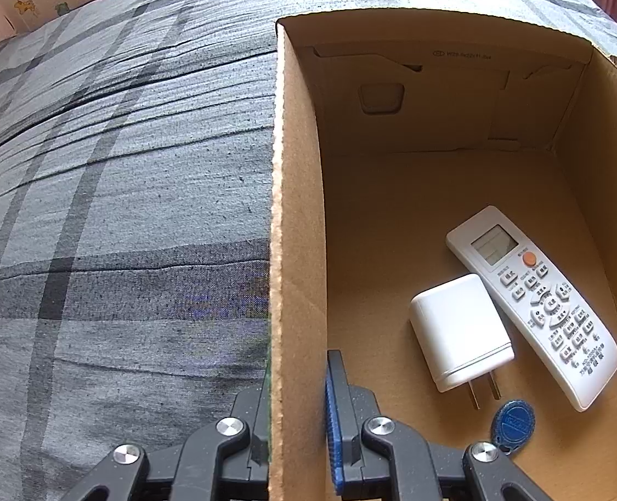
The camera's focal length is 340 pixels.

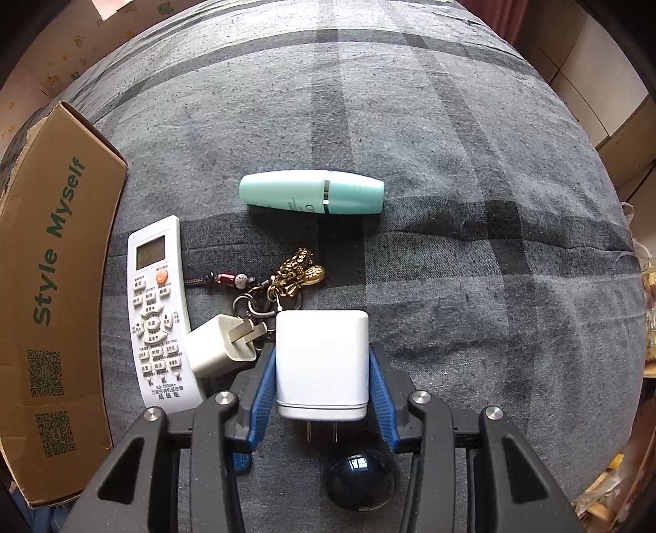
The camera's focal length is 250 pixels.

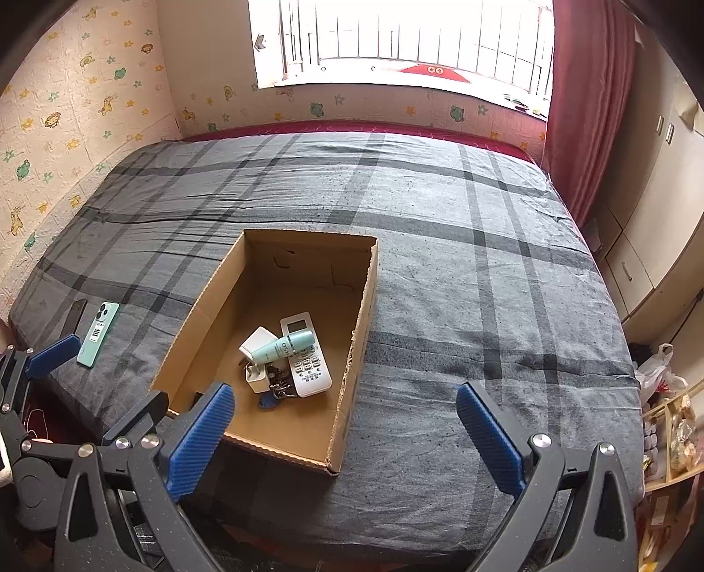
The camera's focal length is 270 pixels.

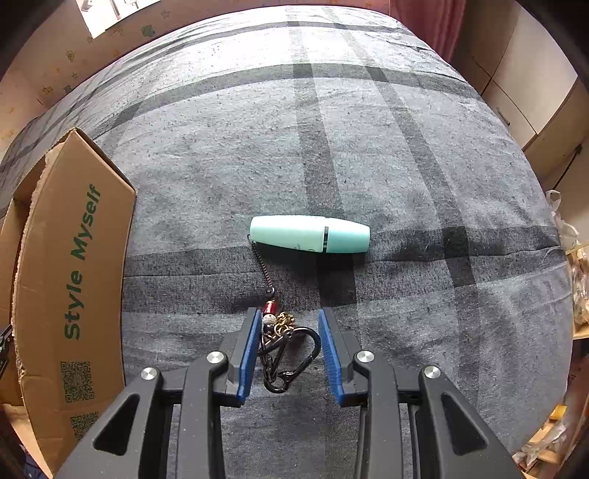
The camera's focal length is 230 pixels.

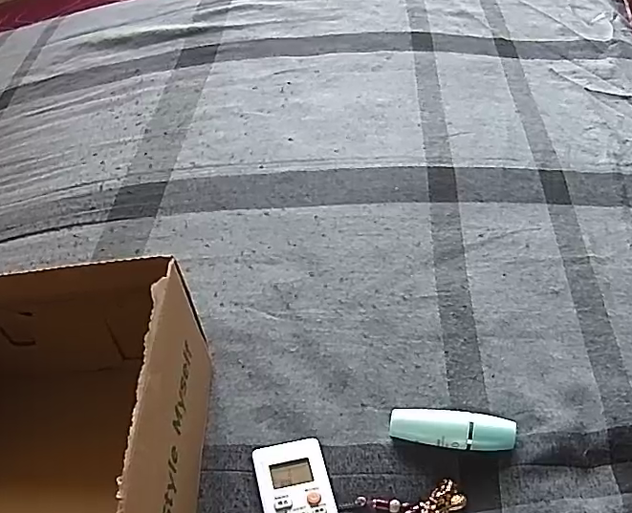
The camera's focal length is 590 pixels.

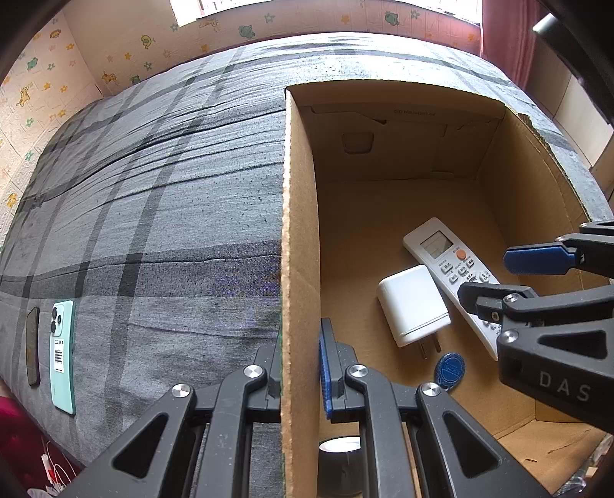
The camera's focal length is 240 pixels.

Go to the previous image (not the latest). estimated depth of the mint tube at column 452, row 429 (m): 0.377
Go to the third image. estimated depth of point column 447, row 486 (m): 0.247
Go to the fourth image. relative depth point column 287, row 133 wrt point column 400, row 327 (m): 0.065
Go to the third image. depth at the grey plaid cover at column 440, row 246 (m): 0.525
